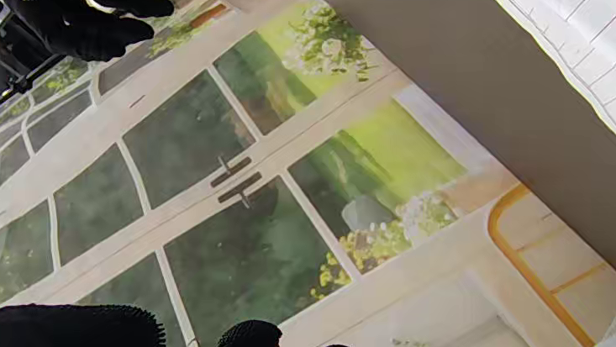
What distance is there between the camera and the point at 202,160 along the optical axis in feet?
2.340

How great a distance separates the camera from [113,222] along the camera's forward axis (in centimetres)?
69.6

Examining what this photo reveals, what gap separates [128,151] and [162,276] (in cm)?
28.1

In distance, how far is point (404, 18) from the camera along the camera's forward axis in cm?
57.4

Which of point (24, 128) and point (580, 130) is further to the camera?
point (24, 128)

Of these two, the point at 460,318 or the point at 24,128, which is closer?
the point at 460,318

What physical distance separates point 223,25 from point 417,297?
652 millimetres

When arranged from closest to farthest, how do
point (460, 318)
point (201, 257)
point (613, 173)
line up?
1. point (613, 173)
2. point (460, 318)
3. point (201, 257)

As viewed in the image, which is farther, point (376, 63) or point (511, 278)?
point (376, 63)

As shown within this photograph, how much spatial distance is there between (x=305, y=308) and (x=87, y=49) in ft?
1.114

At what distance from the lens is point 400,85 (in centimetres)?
67.4

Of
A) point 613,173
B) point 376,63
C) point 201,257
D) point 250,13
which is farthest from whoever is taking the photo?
point 250,13

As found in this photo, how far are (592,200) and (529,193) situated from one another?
0.103 m

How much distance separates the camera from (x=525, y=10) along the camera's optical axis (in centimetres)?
36.0

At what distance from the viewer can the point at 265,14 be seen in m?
0.891

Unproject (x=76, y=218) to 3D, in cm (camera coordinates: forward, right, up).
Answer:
(72.9, -38.7, -7.4)

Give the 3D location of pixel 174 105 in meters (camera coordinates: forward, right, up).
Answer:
(0.820, -0.239, 0.119)

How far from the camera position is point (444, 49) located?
0.525 m

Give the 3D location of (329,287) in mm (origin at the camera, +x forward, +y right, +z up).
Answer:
(522, 23, -132)

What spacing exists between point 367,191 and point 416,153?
78mm

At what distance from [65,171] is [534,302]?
30.11 inches

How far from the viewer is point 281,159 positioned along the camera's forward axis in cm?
66.0

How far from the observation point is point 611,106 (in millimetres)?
332
